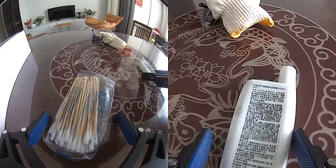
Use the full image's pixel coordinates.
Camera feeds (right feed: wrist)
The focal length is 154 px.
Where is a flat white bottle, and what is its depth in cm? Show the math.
Pixel: (260, 132)
Edges: (232, 116), (293, 130)
Apparent size = √((293 - 232)² + (130 - 116)²) = 63 px
Real size ≈ 5.0 cm
Distance = focal length × real size / apparent size = 154 × 5.0 / 63 = 12.2 cm
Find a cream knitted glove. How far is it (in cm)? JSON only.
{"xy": [238, 7], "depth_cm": 17.6}
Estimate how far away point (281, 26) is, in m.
0.201
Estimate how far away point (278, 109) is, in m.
0.121
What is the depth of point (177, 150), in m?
0.126
